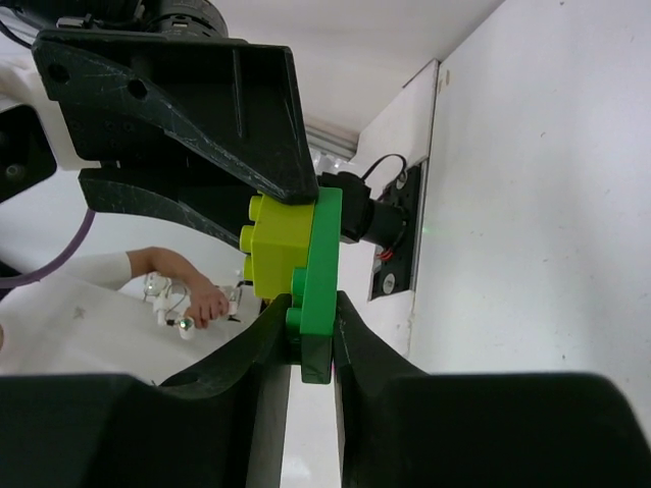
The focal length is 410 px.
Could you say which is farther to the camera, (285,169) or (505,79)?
(505,79)

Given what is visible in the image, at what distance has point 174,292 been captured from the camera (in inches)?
41.88

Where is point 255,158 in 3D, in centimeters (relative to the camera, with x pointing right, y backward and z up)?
(-2.6, -15.2, 3.2)

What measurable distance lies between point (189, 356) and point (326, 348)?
102.6 cm

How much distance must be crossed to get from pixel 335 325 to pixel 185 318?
3.210 ft

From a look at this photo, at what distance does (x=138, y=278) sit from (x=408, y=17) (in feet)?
3.328

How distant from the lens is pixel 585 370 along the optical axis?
29.5 centimetres

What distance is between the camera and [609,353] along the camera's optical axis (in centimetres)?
28.2

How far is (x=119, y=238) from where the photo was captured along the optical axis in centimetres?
136.9

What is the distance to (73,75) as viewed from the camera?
158mm

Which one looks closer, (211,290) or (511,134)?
(511,134)

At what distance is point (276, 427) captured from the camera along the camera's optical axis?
0.091 meters

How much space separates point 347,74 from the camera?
0.734 m

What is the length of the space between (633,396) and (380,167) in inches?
21.92

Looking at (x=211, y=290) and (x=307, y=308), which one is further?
(x=211, y=290)

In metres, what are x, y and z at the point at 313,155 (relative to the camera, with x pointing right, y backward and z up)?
(-0.026, -0.895, 0.196)

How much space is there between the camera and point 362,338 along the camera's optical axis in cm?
9.7

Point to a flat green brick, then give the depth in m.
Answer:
[323,265], 0.128 m
